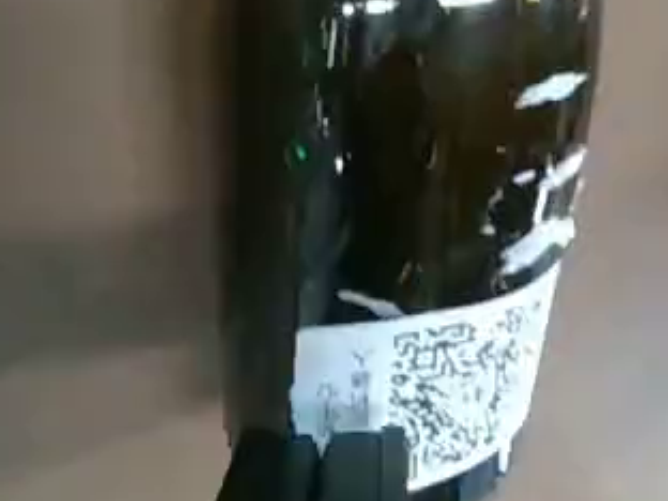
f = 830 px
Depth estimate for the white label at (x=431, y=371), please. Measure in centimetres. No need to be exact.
18 cm.

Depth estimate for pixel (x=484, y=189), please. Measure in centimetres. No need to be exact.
16 cm.

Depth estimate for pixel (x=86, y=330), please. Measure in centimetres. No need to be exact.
23 cm.

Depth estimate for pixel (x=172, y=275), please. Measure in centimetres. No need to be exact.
24 cm.

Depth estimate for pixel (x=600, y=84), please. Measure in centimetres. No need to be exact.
29 cm.

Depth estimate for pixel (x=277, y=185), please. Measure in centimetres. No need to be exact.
16 cm.

